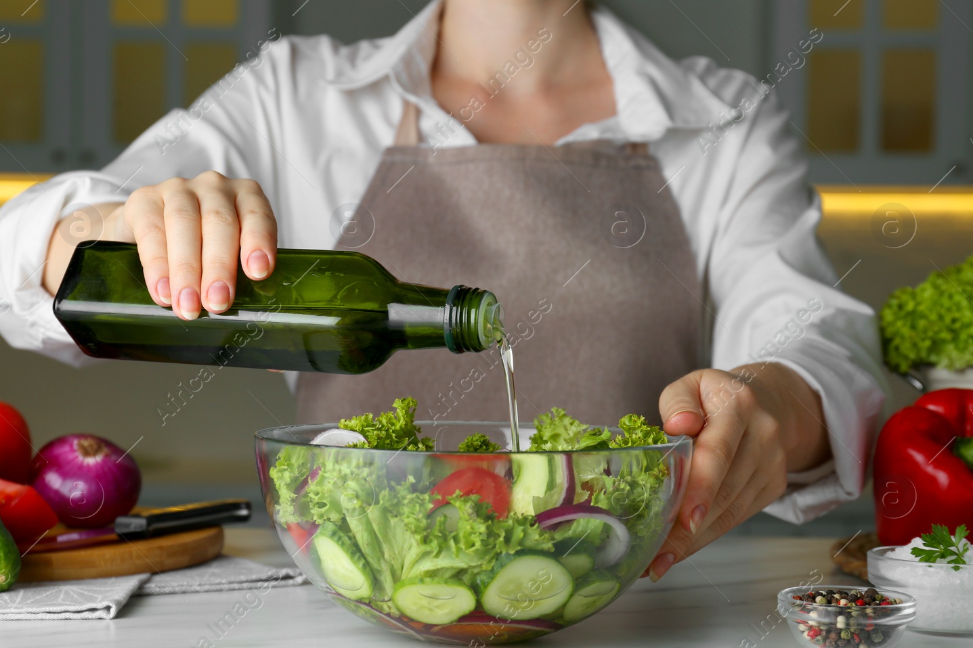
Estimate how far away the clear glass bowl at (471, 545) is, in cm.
62.9
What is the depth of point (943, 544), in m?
0.79
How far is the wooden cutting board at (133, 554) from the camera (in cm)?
88.1
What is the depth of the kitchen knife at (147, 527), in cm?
92.4
